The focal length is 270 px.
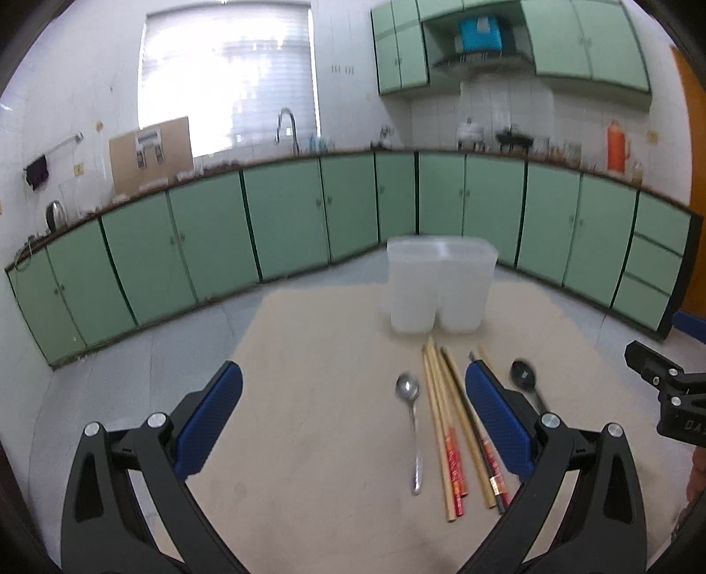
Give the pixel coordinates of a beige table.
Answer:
(318, 442)

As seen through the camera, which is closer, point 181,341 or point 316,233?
point 181,341

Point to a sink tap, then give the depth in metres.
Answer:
(295, 142), 1.836 metres

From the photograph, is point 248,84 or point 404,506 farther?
point 248,84

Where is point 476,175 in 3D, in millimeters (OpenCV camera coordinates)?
(831, -779, 1609)

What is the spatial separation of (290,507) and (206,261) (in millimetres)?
1499

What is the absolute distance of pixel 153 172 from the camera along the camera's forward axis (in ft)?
3.871

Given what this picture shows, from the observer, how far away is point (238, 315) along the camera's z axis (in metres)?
1.406

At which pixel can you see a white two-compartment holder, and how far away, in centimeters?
(441, 287), 36.0 centimeters

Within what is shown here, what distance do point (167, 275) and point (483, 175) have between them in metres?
2.067

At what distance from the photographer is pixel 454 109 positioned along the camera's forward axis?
2.014 meters

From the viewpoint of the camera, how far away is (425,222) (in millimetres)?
2175

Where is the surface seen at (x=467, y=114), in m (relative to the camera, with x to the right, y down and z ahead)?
(1.020, -1.589, 1.925)

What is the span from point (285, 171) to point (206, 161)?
28.74 inches

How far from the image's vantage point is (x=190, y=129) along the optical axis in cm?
143.2

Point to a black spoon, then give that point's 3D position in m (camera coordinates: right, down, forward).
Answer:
[525,380], at (0.208, 0.110, 0.270)

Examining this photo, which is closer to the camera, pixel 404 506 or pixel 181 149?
pixel 404 506

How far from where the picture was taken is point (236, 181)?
1.332 meters

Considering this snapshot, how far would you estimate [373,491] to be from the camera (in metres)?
0.194

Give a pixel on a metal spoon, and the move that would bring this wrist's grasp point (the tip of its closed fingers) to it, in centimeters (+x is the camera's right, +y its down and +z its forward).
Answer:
(413, 424), offset (6.2, 10.7, 12.7)

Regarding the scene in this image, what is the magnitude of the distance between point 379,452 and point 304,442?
7.8 cm

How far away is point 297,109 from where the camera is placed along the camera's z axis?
1.823 metres
